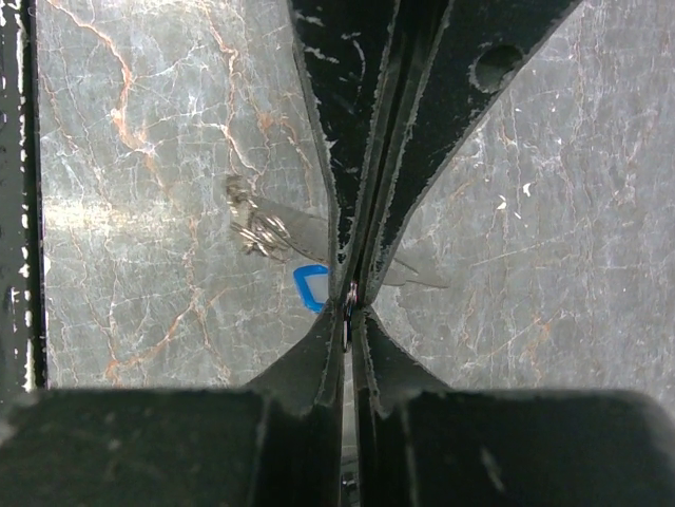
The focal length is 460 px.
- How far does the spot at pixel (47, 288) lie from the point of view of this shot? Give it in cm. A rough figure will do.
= 31
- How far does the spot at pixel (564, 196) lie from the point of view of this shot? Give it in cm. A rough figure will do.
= 38
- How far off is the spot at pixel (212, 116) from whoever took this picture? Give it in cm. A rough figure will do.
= 30
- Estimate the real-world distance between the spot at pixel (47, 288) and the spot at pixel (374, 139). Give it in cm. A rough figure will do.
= 30
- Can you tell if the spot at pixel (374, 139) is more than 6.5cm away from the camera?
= yep
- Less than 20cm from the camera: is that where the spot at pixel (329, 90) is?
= yep
